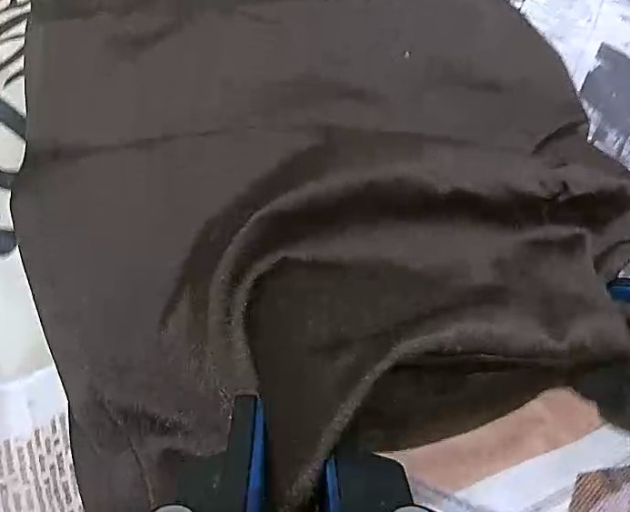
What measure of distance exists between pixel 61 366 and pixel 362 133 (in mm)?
130

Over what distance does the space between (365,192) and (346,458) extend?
0.292ft

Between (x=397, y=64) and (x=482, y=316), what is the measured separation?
0.123 metres

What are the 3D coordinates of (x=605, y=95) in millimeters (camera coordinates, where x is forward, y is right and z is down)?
(255, 151, -84)

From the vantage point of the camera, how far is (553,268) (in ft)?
0.564

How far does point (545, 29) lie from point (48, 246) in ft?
0.898

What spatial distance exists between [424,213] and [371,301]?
39mm

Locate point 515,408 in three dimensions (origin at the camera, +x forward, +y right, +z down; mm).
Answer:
(149, 57, 43)

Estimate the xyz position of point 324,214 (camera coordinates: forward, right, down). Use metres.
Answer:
(0.160, 0.003, -0.012)

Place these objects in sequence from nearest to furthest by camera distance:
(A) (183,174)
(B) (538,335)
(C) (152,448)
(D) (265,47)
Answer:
1. (C) (152,448)
2. (B) (538,335)
3. (A) (183,174)
4. (D) (265,47)

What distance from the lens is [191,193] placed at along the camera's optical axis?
0.175 m

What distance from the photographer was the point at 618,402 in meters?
0.151

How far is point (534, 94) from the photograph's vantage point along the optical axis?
0.234 m

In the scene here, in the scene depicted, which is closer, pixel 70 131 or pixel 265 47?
pixel 70 131

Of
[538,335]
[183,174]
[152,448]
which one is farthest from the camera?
[183,174]

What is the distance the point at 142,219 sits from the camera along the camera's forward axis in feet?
0.560

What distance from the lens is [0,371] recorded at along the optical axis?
166mm

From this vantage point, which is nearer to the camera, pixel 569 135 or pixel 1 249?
pixel 1 249

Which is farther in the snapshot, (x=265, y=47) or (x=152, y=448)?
(x=265, y=47)

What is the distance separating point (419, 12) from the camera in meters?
0.246

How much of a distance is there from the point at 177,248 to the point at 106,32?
126mm

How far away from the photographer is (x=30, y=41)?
0.221 metres

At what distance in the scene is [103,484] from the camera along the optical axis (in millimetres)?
135
